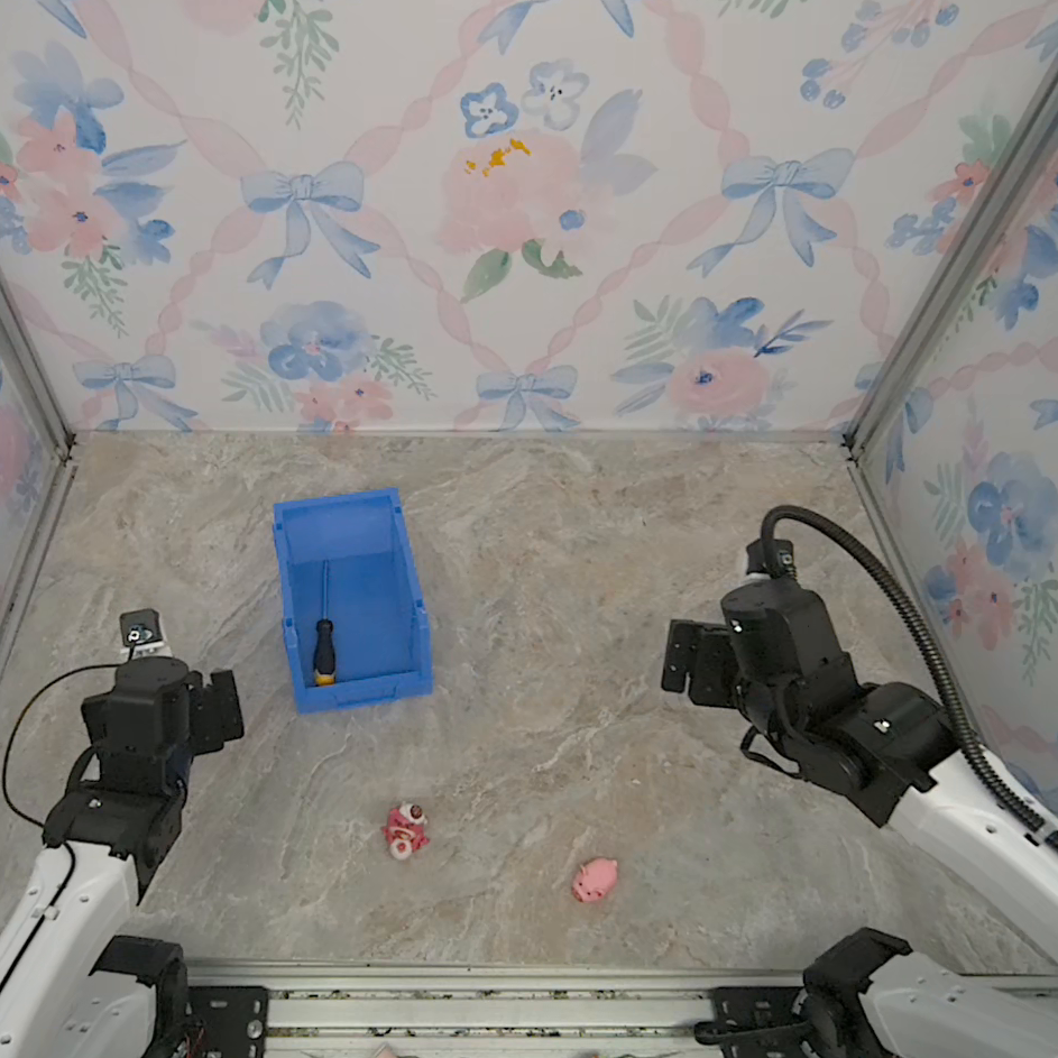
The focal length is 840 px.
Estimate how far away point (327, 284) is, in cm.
106.8
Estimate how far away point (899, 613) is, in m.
0.514
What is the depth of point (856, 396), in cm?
120.1
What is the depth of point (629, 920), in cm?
81.9
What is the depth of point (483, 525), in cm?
113.0
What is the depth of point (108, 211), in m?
0.989
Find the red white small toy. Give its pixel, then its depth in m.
(405, 833), 0.829 m
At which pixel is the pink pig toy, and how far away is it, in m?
(595, 881), 0.823 m
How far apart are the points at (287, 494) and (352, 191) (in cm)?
40.4
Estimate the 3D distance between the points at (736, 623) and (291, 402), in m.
0.778
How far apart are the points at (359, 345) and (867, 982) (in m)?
0.886
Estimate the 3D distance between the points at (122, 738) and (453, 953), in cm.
39.6
